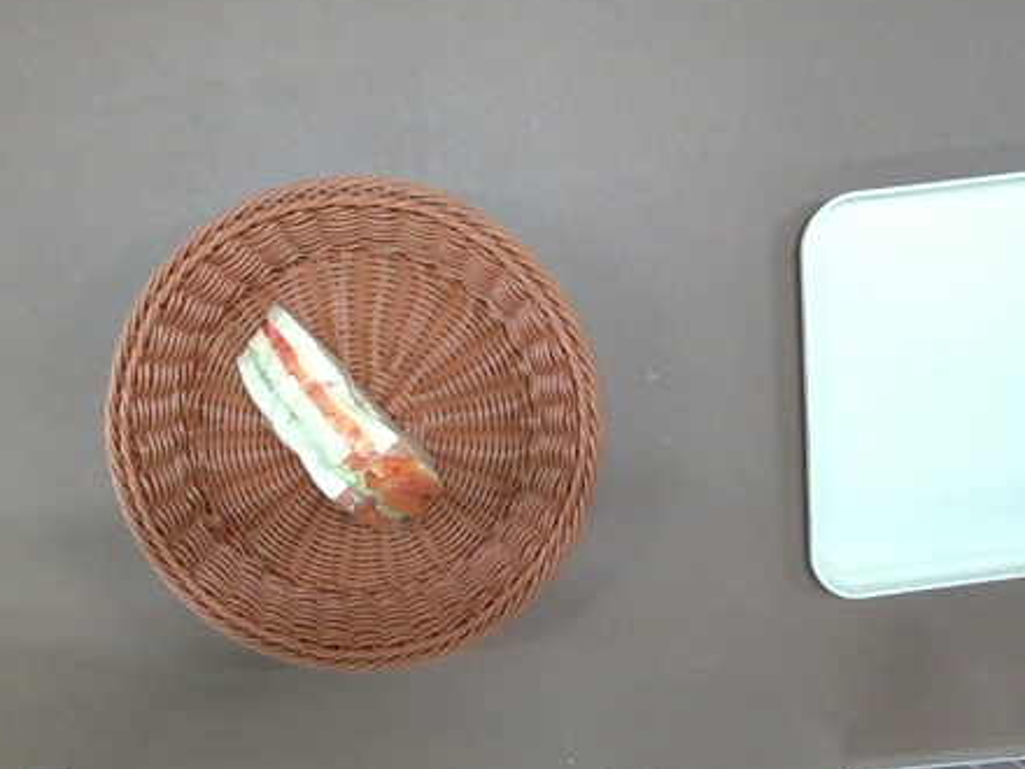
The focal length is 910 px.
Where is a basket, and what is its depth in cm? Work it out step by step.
Pixel: (443, 318)
Opposite edges: (108, 425), (599, 425)
Apparent size = 599 − 108 = 491 px
True size ≈ 29.0 cm
Distance = focal length × true size / apparent size = 910 × 29.0 / 491 = 53.7 cm
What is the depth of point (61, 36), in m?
0.536
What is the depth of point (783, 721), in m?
0.637
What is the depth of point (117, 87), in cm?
54.2
